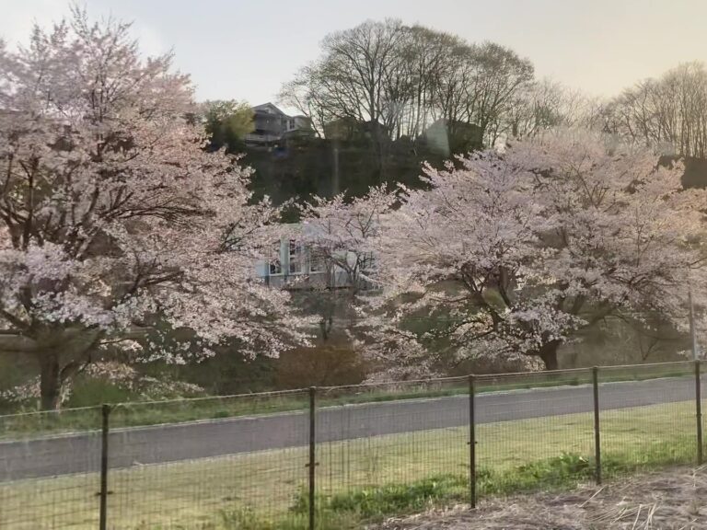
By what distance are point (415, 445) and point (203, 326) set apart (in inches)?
459

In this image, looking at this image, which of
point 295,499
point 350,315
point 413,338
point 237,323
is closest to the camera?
point 295,499

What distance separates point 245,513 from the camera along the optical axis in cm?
635

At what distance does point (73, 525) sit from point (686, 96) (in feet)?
261

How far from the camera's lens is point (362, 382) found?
80.0ft

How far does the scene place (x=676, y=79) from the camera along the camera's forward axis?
72427 millimetres

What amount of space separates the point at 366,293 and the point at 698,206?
14.6 metres

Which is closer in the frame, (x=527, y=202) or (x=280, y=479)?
(x=280, y=479)

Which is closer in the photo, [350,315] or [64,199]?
[64,199]

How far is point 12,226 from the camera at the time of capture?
685 inches

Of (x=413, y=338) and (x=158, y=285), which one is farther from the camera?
(x=413, y=338)

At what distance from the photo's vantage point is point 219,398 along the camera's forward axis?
6250 mm

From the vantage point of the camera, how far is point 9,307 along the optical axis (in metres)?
16.0

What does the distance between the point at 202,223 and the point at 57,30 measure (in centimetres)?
575

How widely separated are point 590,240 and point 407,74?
148 feet

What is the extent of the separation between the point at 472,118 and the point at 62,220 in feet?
174

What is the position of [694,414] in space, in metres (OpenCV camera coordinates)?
(5.04, 2.21, 10.11)

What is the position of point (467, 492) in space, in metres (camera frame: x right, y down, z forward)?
(1.20, 2.41, 7.38)

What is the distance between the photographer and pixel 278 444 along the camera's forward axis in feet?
23.5

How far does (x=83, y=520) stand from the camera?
5.72 metres

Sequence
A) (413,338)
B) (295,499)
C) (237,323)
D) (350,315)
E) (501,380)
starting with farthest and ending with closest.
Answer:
(350,315)
(413,338)
(237,323)
(501,380)
(295,499)

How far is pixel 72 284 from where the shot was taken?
1697 cm

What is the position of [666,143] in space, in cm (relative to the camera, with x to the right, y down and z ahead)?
(3311, -1293, 7262)
